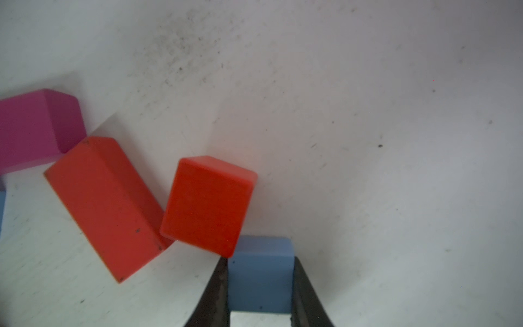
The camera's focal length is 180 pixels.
1. how wide the blue block @ column 260, row 254 is in millimetres?
28 millimeters
2. How far would I have to move to get from the red cube @ column 210, row 204 to the blue block @ column 260, row 254 in a straight line in millimetres?
30 millimeters
